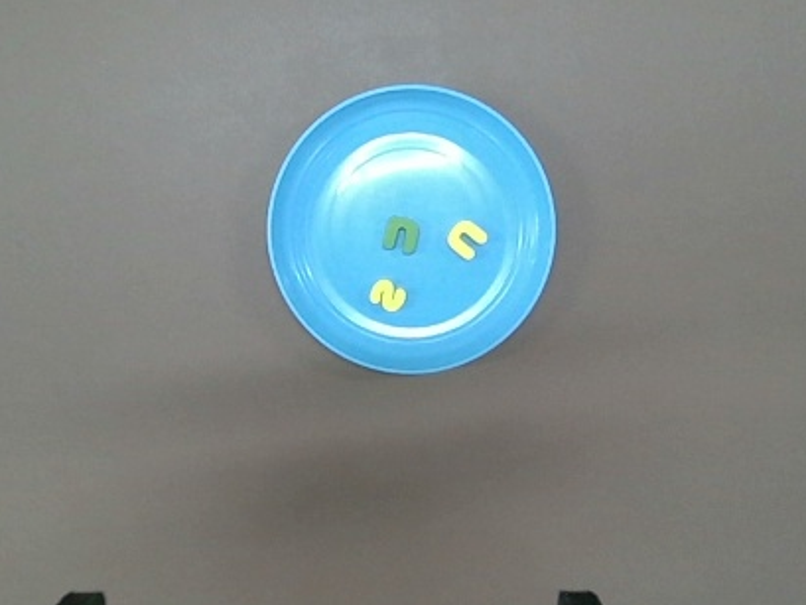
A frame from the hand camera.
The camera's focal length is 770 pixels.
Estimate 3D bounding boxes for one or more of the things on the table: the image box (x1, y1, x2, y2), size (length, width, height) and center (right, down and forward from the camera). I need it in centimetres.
blue plate: [268, 85, 556, 374], [19.3, 19.2, 2.1], [0.6, -4.9, 53.9] cm

